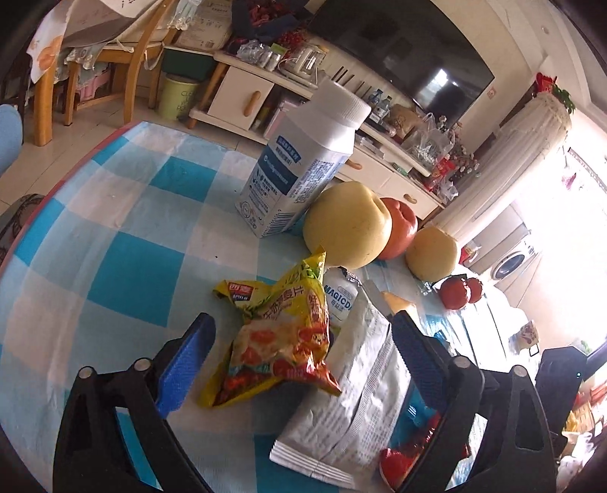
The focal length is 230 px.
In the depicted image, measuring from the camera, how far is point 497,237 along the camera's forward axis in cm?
181.1

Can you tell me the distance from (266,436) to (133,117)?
1425 mm

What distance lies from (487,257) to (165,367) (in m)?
2.694

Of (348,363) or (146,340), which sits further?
(348,363)

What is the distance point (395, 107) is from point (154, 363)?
5.651 feet

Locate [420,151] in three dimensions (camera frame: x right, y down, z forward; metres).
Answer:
(0.757, -0.649, 1.294)

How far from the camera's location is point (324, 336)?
112 mm

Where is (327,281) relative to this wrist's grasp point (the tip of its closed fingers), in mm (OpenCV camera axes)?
(18, -11, 49)

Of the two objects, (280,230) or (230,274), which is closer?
(230,274)

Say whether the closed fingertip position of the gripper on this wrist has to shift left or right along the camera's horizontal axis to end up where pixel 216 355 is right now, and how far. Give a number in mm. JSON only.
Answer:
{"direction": "left", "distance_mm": 52}

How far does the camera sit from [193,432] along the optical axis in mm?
85

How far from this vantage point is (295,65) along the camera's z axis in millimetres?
873

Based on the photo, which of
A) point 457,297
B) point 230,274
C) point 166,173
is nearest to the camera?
point 230,274

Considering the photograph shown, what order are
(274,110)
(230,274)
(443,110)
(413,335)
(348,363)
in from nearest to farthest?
(413,335), (348,363), (230,274), (274,110), (443,110)

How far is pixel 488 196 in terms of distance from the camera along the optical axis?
1.339 metres

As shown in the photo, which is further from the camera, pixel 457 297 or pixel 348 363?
pixel 457 297

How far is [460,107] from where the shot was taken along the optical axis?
1.188m

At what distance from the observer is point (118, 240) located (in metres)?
0.124

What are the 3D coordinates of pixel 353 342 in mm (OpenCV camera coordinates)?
(31, 60, 142)

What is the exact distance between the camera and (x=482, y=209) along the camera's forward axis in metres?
1.428

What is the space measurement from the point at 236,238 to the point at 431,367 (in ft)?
0.542

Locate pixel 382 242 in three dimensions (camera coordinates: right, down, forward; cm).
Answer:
(6.8, -0.8, 19.9)

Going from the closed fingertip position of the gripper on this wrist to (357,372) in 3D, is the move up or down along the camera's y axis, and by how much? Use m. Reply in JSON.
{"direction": "down", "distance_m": 0.042}

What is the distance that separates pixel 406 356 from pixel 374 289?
9.8 cm

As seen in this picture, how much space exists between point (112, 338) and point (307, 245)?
0.172m

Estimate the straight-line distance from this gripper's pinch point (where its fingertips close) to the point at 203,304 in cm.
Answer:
6.5

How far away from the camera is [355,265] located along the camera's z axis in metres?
0.205
